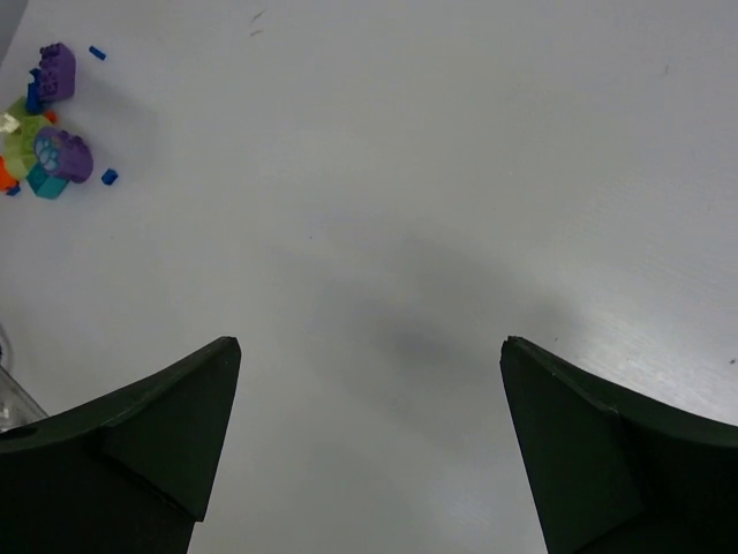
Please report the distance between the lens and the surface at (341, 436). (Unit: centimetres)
37.5 cm.

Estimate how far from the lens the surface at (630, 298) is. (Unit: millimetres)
313 mm.

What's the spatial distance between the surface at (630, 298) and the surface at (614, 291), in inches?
0.4 in.

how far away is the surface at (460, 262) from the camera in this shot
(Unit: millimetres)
355 mm.

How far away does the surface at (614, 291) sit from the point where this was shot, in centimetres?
31.7 cm.

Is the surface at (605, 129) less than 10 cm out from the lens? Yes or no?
No.

